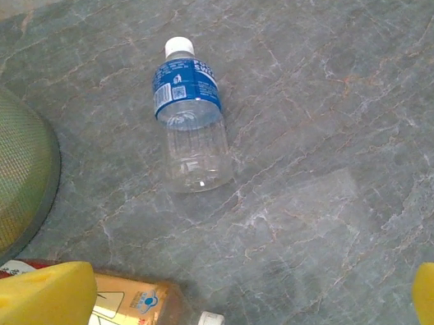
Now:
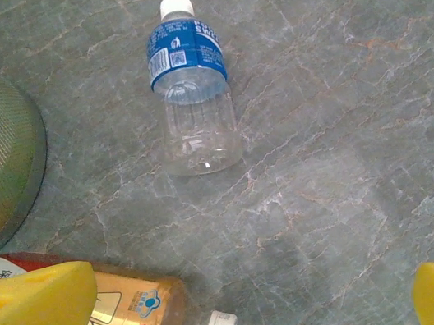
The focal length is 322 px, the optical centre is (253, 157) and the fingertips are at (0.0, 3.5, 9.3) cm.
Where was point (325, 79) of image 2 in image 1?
[307, 110]
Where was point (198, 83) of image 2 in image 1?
[195, 113]
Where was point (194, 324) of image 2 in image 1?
[186, 323]
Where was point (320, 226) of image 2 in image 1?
[300, 239]
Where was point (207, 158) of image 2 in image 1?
[202, 178]
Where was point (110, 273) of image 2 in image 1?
[114, 276]
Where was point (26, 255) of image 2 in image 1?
[39, 260]
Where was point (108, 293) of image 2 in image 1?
[113, 292]
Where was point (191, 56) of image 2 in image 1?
[190, 90]
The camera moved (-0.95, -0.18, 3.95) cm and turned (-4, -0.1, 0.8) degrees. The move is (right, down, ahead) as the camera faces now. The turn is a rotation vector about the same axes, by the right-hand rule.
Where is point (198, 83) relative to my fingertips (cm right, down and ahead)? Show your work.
Match in image 1: (195, 113)
Lens distortion: small
Without the rotation = (195, 113) rotated by (4, 0.1, -0.8) degrees = (194, 91)
Parallax in y = 91 - 83 = 8 px, too small to triangulate
Estimated depth ≈ 24.4 cm
Right of the camera = (x - centre x) × depth / focal length = (198 - 253) × 24.4 / 322 = -4.2 cm
Down from the camera = (y - centre y) × depth / focal length = (83 - 157) × 24.4 / 322 = -5.6 cm
From the fingertips = (right, down, depth) - fingertips = (-4.2, -5.6, 24.4) - (0.0, 3.5, 9.3) = (-4.2, -9.1, 15.1) cm
Is that point where the fingertips would close? no
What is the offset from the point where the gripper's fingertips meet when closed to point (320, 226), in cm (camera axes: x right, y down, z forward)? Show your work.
Match in image 1: (300, 239)
Lens distortion: small
Without the rotation = (300, 239) rotated by (4, 0.1, -0.8) degrees = (301, 215)
Parallax in x = 301 - 320 = -19 px
Pixels from centre = 301 - 253 = 48 px
Depth = (focal length × move right - pixels from centre × move ahead) / parallax = (322 × (-0.95) - 48 × 3.95) / (-19) = (-305.9 - 189.6) / (-19) = -495.5 / (-19) = 26.1 cm
Right of the camera = (x - centre x) × depth / focal length = (320 - 253) × 26.1 / 322 = 5.4 cm
Down from the camera = (y - centre y) × depth / focal length = (226 - 157) × 26.1 / 322 = 5.6 cm
From the fingertips = (right, down, depth) - fingertips = (5.4, 5.6, 26.1) - (0.0, 3.5, 9.3) = (5.4, 2.1, 16.8) cm
Is that point where the fingertips would close? no
